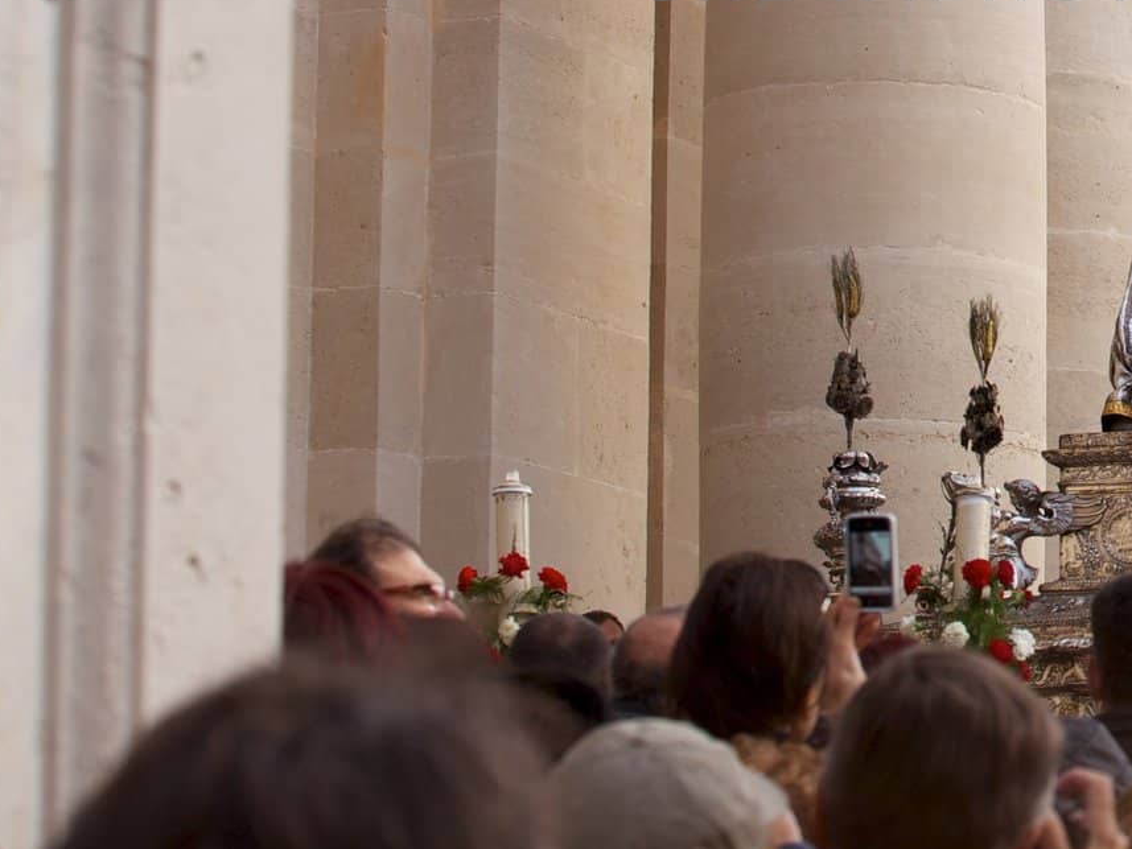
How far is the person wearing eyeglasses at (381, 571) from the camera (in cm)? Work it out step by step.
Opposite edges: (330, 532), (465, 617)
Actual span ≈ 26.1 cm
Span in the image = sqrt((465 - 330)^2 + (617 - 532)^2) = 160 px
Focal length ≈ 4330 px
Distance from the camera = focal length * actual span / span in the image = 4330 * 26.1 / 160 = 706.3 cm
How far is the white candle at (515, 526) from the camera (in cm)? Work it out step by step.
Opposite edges: (507, 472), (504, 565)
Actual span ≈ 31.0 cm
Span in the image = sqrt((507 - 504)^2 + (565 - 472)^2) = 93 px
Distance from the camera = focal length * actual span / span in the image = 4330 * 31.0 / 93 = 1443.3 cm
